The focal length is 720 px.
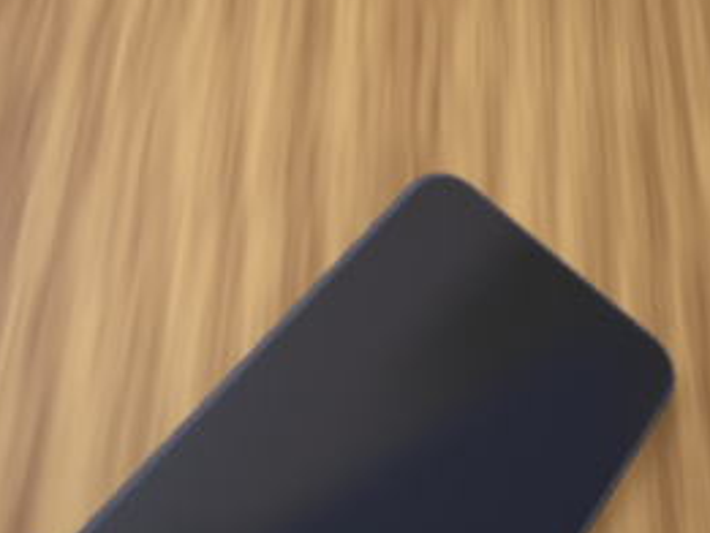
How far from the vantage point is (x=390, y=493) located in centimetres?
13.9

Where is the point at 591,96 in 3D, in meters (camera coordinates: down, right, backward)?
(-0.046, 0.064, -0.196)

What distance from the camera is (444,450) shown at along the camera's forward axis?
14.4 cm

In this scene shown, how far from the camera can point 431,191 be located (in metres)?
0.17

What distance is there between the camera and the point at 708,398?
0.553ft

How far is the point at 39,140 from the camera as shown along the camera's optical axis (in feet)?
0.53

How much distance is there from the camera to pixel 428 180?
16.7 centimetres

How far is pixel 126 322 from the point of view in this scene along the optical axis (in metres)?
0.15

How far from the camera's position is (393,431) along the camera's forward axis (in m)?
0.14

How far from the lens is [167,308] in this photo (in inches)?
6.04
